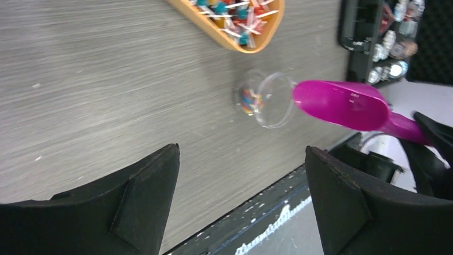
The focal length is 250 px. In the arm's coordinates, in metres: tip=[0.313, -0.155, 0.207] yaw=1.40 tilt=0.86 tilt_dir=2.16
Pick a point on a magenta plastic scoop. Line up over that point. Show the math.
Magenta plastic scoop: pixel (347, 104)
Where the gripper would land: (135, 92)
Error right in the image ≈ 0.199 m
Error up in the image ≈ -0.016 m
Image right, in the arm's axes = (cos(yaw), sin(yaw)) = (cos(1.40), sin(1.40)) = (0.170, 0.985)
Image up, in the arm's axes = (-sin(yaw), cos(yaw)) = (-0.985, 0.170)
Move = error right · image right + error up · image up = 0.199 · (0.170, 0.985) + (-0.016) · (-0.985, 0.170) = (0.050, 0.193) m
Goal = tip + move = (0.313, -0.155) + (0.050, 0.193) = (0.363, 0.038) m
Distance to move = √(0.050² + 0.193²) = 0.199 m
Lined up before the move (within 0.02 m)? 0.199 ≥ 0.02, so no
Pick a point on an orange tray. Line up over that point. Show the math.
Orange tray: pixel (198, 17)
Where the gripper would land: (135, 92)
Error right in the image ≈ 0.064 m
Error up in the image ≈ 0.081 m
Image right, in the arm's axes = (cos(yaw), sin(yaw)) = (cos(1.40), sin(1.40)) = (0.170, 0.985)
Image up, in the arm's axes = (-sin(yaw), cos(yaw)) = (-0.985, 0.170)
Move = error right · image right + error up · image up = 0.064 · (0.170, 0.985) + 0.081 · (-0.985, 0.170) = (-0.069, 0.077) m
Goal = tip + move = (0.313, -0.155) + (-0.069, 0.077) = (0.244, -0.078) m
Distance to move = √((-0.069)² + 0.077²) = 0.103 m
Lined up before the move (within 0.02 m)? 0.103 ≥ 0.02, so no
